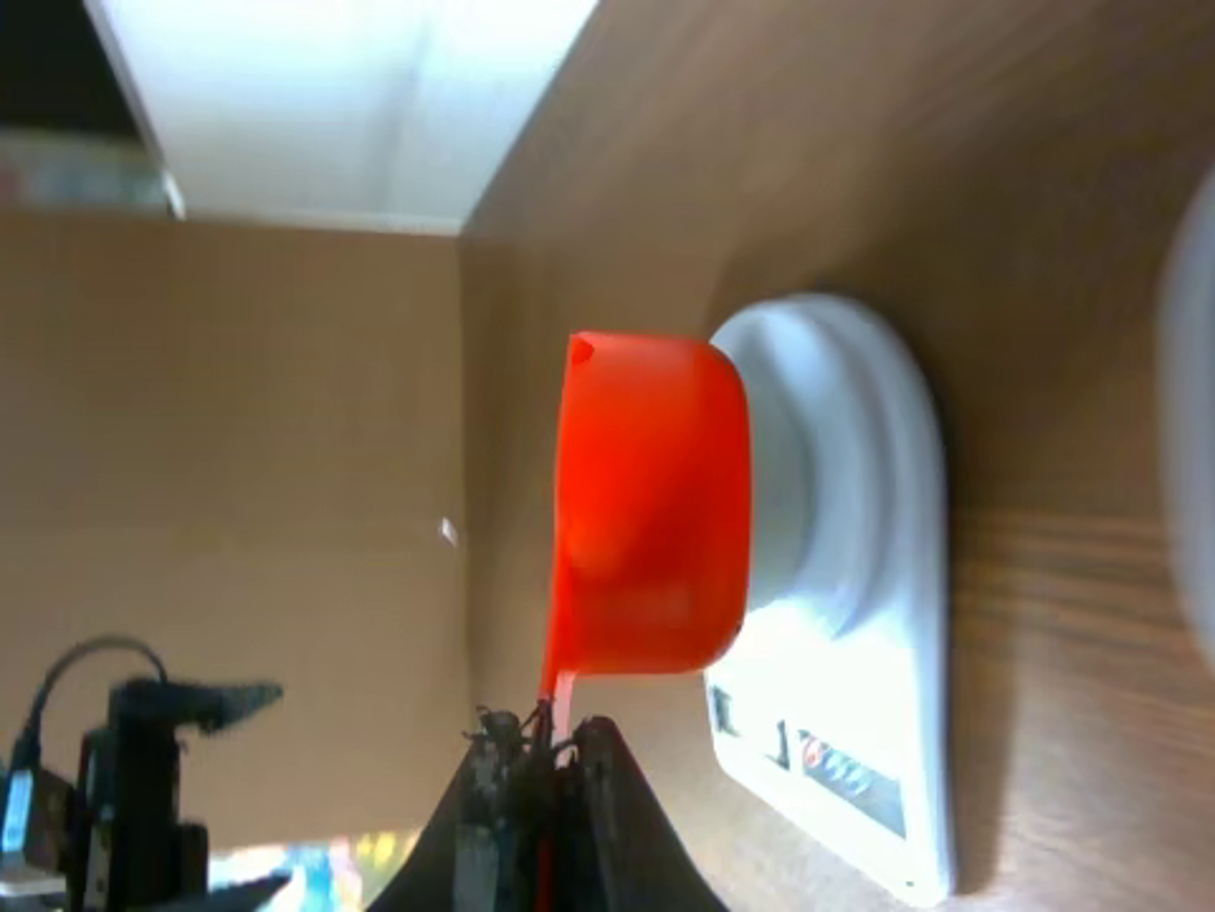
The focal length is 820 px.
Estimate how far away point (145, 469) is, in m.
1.026
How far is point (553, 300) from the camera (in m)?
0.738
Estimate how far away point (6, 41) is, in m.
1.031
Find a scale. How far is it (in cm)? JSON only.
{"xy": [828, 682], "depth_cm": 31.8}
